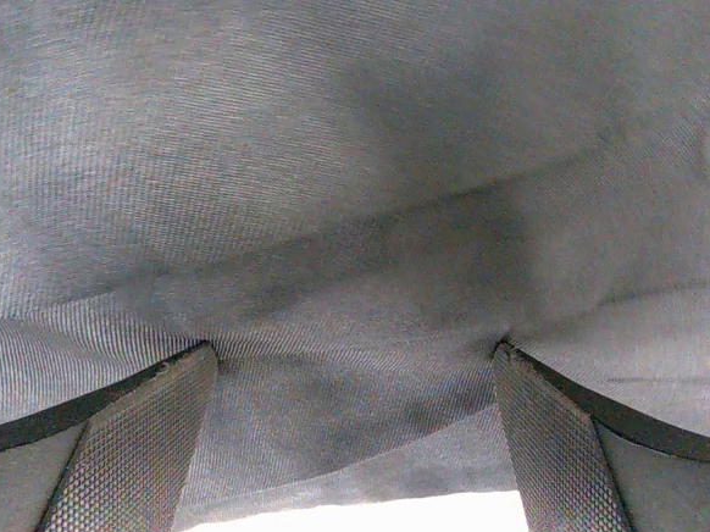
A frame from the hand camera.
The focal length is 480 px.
Where in the image do you see the cloth, and how far from the camera (in inches)?
Answer: (360,183), 4 in
